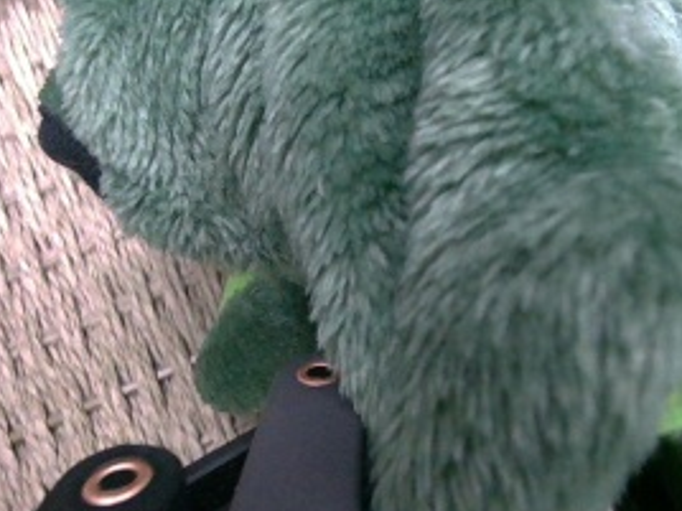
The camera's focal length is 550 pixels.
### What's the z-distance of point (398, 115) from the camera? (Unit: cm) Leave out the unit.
7.1

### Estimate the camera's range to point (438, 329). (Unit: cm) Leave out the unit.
6.1

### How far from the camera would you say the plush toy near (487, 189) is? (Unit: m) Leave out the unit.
0.060

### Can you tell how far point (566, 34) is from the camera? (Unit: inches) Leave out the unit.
2.4

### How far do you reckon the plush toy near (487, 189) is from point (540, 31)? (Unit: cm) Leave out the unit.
2.0

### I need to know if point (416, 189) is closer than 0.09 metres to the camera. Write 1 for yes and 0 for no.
1

